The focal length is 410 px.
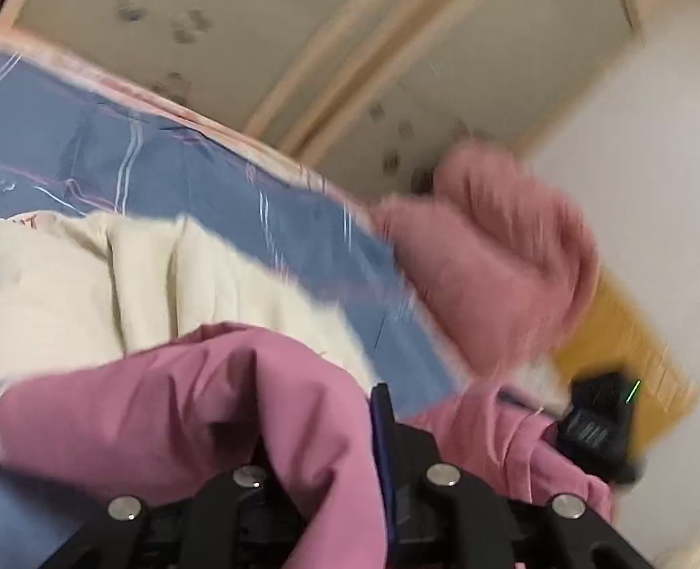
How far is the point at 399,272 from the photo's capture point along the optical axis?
113.9cm

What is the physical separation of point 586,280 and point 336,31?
954mm

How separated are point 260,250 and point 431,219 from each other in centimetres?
61.5

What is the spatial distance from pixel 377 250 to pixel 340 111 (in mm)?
437

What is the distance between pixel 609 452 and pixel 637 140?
1.482 m

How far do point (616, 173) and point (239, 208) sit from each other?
1359 mm

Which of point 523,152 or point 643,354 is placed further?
point 523,152

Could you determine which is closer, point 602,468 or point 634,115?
point 602,468

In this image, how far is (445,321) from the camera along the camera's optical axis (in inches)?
40.41

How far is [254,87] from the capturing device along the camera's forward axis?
37.83 inches

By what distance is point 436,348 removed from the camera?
0.917m

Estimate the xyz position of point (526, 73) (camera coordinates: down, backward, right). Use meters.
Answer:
(-0.749, -1.227, 0.625)

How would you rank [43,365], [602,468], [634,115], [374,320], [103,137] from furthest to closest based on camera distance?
1. [634,115]
2. [374,320]
3. [103,137]
4. [602,468]
5. [43,365]

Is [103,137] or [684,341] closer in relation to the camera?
[103,137]

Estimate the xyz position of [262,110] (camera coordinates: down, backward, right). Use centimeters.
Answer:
(-47.1, -102.6, -23.3)

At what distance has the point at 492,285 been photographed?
0.981 metres

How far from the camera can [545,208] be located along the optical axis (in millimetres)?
967

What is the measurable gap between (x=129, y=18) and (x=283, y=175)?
560mm

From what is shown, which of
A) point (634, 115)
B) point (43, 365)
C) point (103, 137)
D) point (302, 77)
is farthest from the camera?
point (634, 115)

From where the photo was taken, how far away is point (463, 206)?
1.128 m

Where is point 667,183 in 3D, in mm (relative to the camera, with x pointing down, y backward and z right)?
(-372, -1131, 1153)

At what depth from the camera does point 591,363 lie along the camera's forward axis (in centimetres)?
120.6

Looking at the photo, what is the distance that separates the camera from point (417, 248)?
3.634 feet
